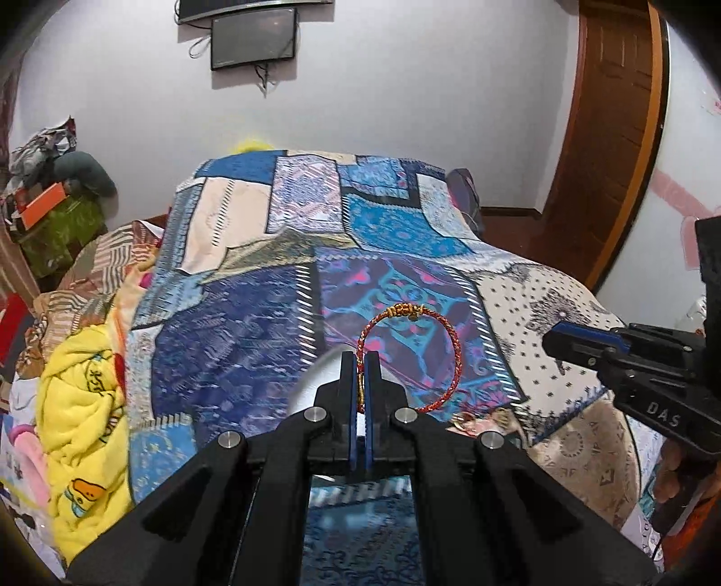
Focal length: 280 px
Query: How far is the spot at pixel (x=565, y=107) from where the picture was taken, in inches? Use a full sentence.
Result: The distance from the camera to the spot at pixel (x=565, y=107) is 51.1in.
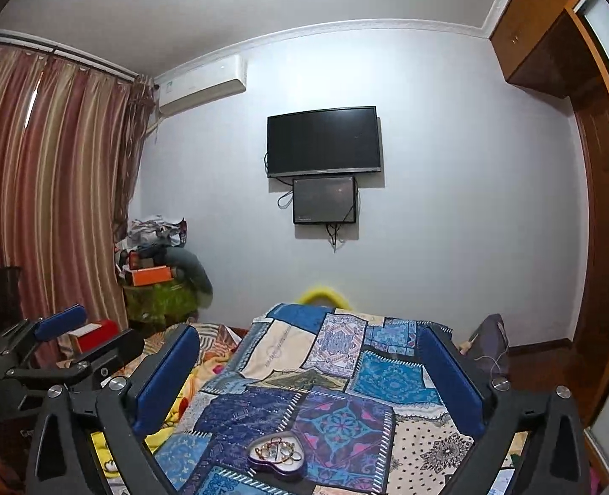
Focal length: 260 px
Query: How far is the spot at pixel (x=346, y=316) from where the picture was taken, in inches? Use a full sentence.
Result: The distance from the camera to the spot at pixel (x=346, y=316) is 40.0in.
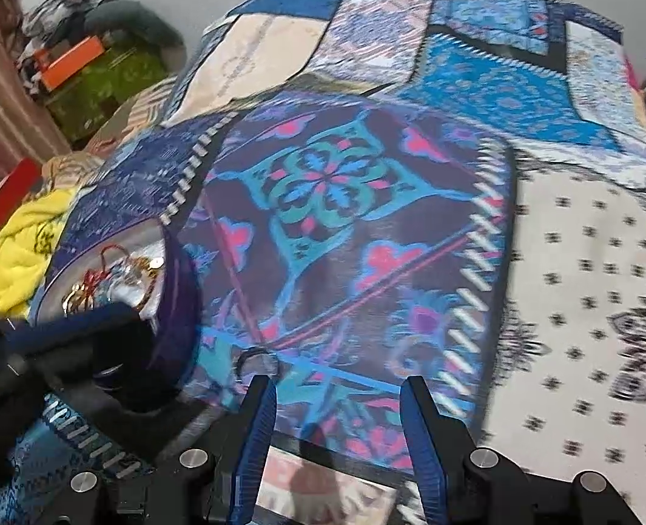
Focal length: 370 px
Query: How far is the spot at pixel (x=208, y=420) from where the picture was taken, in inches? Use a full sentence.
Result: The distance from the camera to the spot at pixel (x=208, y=420) is 6.2in.
